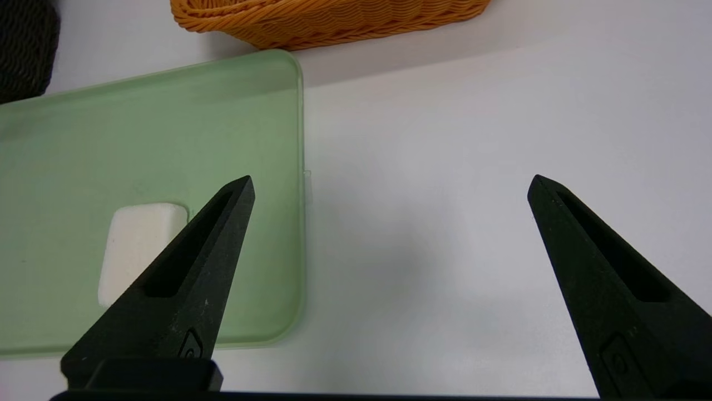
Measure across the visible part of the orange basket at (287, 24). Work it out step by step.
Physical size ~ 22.6 cm
Edges: (179, 25), (443, 25)
Size in pixels = 443 - 179 = 264 px
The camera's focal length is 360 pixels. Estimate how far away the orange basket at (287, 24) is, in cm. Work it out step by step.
Depth = focal length * physical size / size in pixels = 360 * 22.6 / 264 = 30.8 cm
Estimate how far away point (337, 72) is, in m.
0.344
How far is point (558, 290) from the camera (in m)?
0.249
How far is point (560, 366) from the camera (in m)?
0.235
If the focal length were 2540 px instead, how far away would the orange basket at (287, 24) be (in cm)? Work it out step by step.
Depth = focal length * physical size / size in pixels = 2540 * 22.6 / 264 = 217.4 cm
